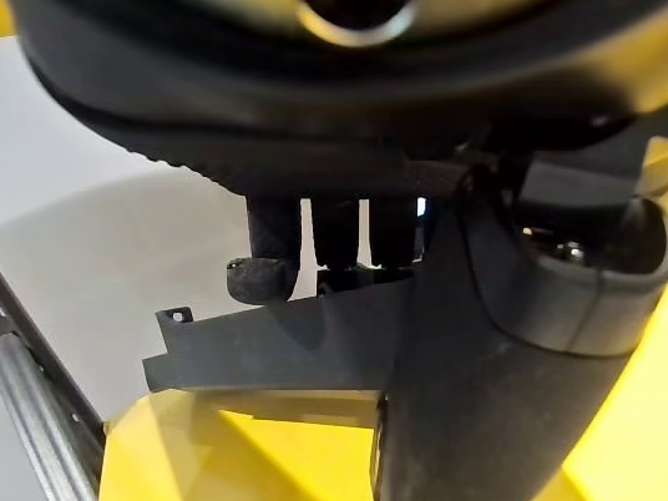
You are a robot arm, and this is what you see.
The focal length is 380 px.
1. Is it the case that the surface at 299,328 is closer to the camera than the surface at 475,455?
Nope.
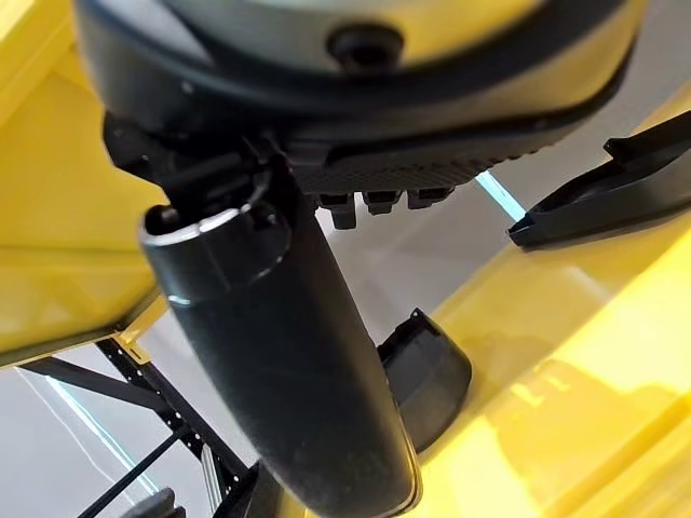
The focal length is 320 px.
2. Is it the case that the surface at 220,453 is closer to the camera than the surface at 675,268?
Nope.
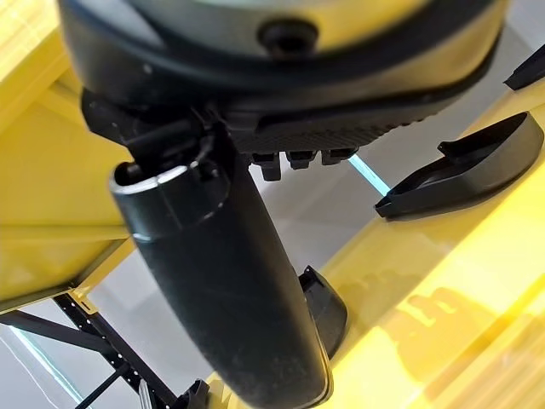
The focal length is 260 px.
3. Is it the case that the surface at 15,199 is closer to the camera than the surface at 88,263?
Yep.
